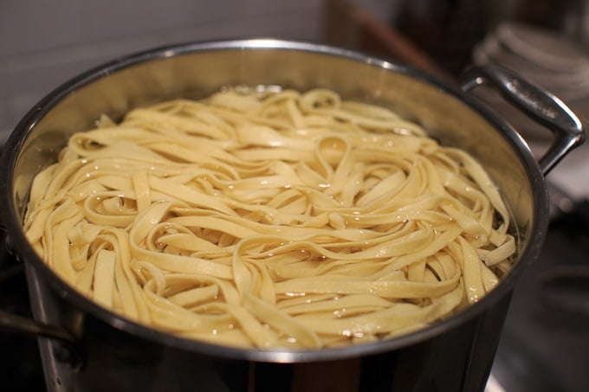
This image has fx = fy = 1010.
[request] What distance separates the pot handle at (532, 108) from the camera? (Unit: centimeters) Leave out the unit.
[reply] 50.2
